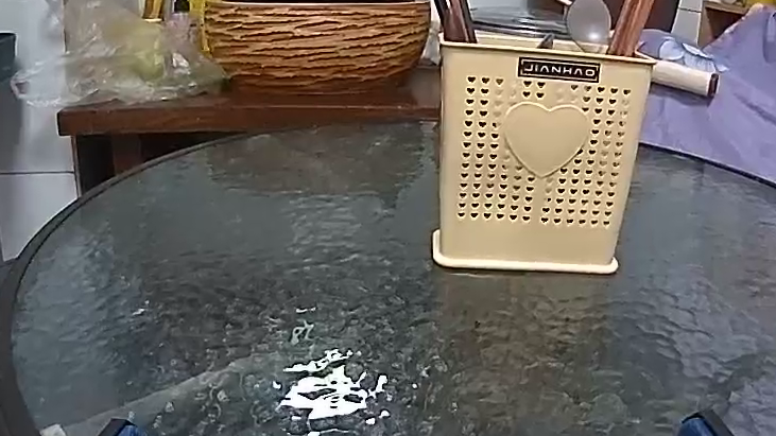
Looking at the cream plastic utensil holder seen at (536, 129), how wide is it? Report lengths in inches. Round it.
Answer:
5
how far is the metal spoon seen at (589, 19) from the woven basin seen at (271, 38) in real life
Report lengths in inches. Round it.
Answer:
23
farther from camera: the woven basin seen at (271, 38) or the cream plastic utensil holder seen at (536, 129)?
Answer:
woven basin
